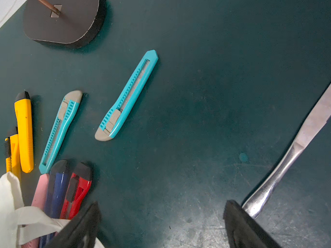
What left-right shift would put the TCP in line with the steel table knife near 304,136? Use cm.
16.5 centimeters to the right to line up with the steel table knife near 304,136.
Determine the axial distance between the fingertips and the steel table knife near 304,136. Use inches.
That'd be 3.7 inches.
